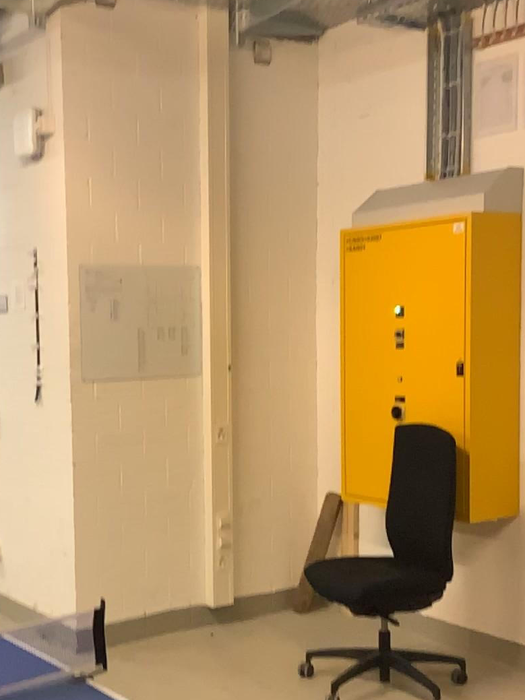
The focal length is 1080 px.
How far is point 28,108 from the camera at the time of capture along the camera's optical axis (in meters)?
4.91

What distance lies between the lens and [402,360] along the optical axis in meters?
4.82

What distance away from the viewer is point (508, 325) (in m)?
4.72

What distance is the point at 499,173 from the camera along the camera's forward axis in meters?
4.78

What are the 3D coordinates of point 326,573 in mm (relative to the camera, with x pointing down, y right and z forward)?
(908, 262, 4373)

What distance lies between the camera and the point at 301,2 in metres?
5.03

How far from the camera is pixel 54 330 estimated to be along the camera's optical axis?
4.89 m

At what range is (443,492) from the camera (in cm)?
449

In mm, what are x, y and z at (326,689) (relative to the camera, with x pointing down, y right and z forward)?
(1434, 273, 4519)

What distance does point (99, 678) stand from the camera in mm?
4615

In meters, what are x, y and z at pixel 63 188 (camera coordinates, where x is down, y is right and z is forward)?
(-0.73, -0.90, 4.87)

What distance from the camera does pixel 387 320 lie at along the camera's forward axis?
4.85 m
